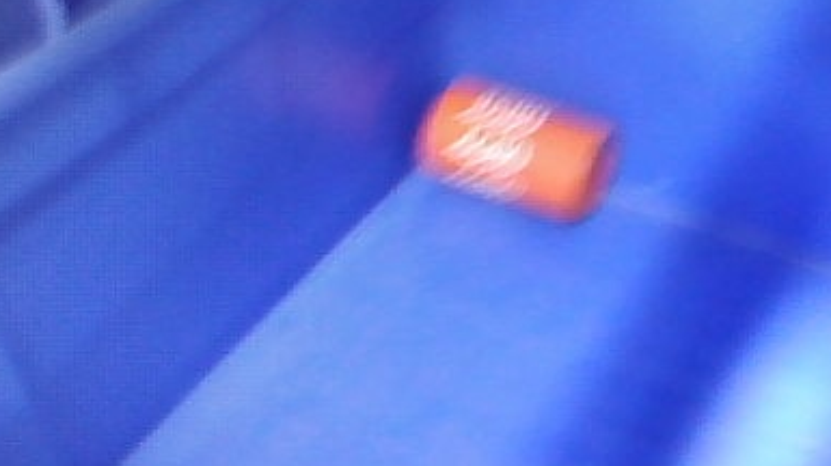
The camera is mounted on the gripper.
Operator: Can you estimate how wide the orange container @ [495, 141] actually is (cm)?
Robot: 5.0
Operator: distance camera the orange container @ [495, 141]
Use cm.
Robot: 48.2
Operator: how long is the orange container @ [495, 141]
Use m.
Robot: 0.090
